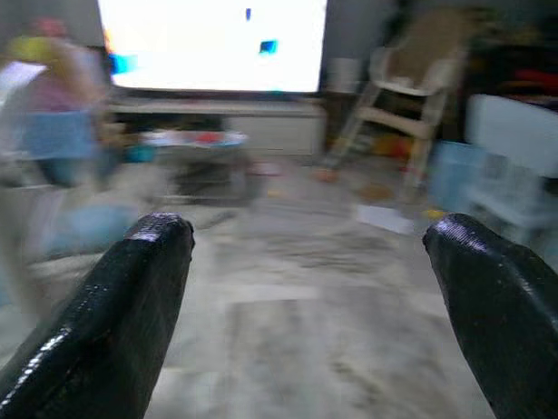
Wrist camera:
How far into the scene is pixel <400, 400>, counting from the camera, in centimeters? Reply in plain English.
Measured from the camera, pixel <400, 400> is 91cm away.

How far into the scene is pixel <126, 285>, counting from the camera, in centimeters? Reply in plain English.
Measured from the camera, pixel <126, 285> is 6cm away.

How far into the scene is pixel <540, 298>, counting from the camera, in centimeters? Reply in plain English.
Measured from the camera, pixel <540, 298> is 6cm away.

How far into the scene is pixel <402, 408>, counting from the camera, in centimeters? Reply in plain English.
Measured from the camera, pixel <402, 408> is 90cm away.

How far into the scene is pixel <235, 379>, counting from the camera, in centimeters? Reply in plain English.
Measured from the camera, pixel <235, 379> is 94cm away.

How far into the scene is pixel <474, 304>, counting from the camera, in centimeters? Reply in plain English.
Measured from the camera, pixel <474, 304> is 8cm away.

